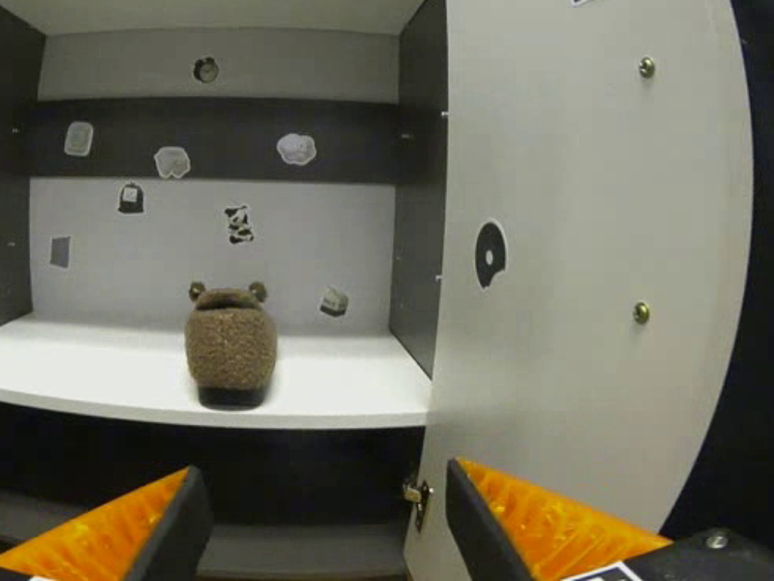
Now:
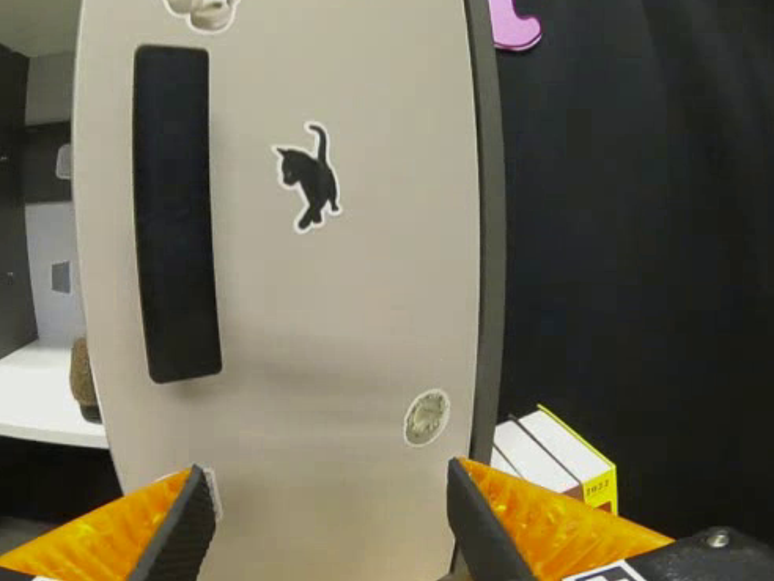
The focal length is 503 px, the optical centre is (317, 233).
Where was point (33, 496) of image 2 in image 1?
[21, 471]
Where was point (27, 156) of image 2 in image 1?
[37, 131]
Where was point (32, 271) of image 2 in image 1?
[32, 244]
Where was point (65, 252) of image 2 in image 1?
[68, 227]
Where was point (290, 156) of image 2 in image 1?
moved
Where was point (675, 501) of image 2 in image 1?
hidden
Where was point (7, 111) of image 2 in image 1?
[21, 85]
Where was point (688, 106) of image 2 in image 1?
hidden
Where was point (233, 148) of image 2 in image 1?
moved
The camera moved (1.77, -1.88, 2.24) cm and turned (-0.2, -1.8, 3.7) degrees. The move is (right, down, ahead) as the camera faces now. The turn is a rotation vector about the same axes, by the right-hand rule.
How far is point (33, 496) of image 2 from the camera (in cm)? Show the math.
Same point in image 1: (21, 471)
Lens distortion: too large to triangulate
Estimated depth ≈ 47.4 cm
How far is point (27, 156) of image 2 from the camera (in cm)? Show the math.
Same point in image 1: (37, 131)
Lens distortion: too large to triangulate
Estimated depth ≈ 62.6 cm
